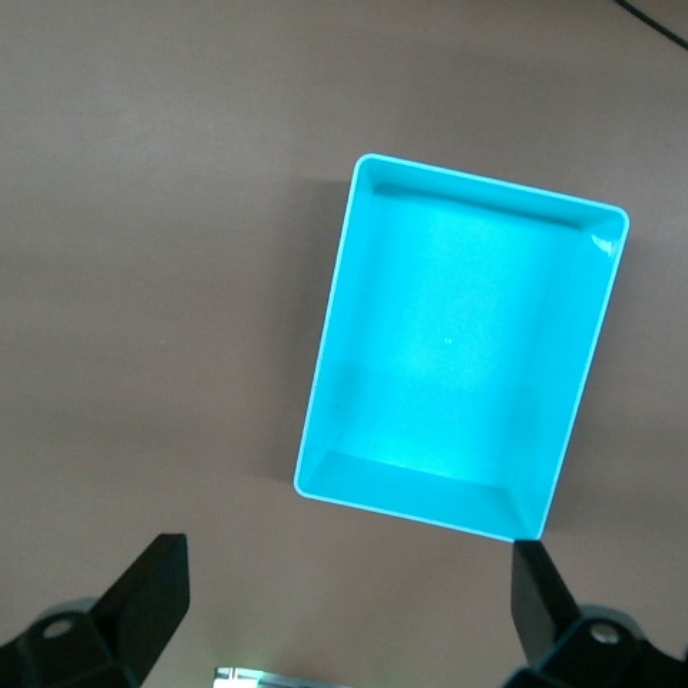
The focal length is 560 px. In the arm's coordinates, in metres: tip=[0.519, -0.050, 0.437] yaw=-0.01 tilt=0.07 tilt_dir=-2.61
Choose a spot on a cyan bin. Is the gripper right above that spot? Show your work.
Cyan bin: at (336, 333)
Where the gripper would land: (401, 339)
Gap right in the image ≈ -0.061 m
Gap up in the image ≈ 0.016 m
Image right, in the arm's axes = (cos(yaw), sin(yaw)) = (cos(-0.01), sin(-0.01)) = (1.000, -0.010)
Image up, in the arm's axes = (-sin(yaw), cos(yaw)) = (0.010, 1.000)
Move = gap right × image right + gap up × image up = -0.061 × (1.000, -0.010) + 0.016 × (0.010, 1.000) = (-0.061, 0.017) m
New position = tip + move = (0.519, -0.050) + (-0.061, 0.017) = (0.458, -0.033) m
Distance to move = √((-0.061)² + 0.017²) = 0.063 m
Lined up (within 0.02 m)? 0.063 ≥ 0.02, so no
